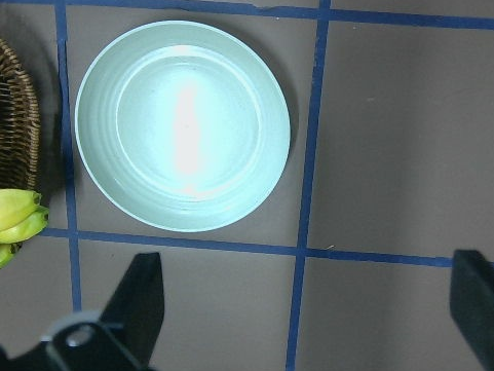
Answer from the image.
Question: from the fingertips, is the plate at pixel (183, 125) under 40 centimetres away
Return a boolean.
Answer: True

